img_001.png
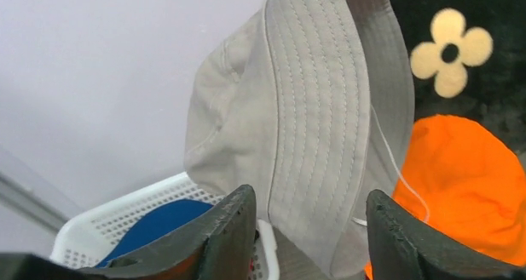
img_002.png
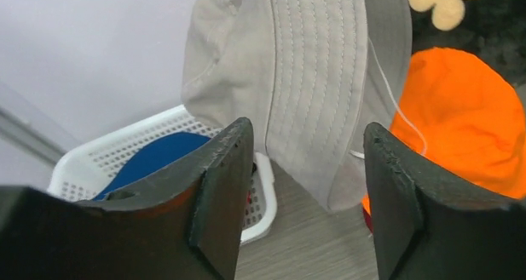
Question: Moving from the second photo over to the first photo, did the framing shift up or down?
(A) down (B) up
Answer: B

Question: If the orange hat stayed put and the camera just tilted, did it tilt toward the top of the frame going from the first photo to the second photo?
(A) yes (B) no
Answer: B

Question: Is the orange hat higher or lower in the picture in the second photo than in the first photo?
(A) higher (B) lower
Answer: A

